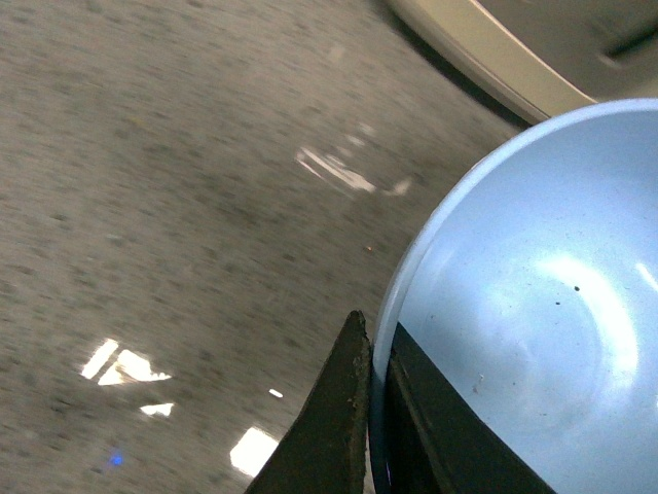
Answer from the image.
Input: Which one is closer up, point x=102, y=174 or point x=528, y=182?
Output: point x=528, y=182
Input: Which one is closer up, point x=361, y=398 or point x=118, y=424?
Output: point x=361, y=398
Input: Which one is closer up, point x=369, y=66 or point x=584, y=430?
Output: point x=584, y=430
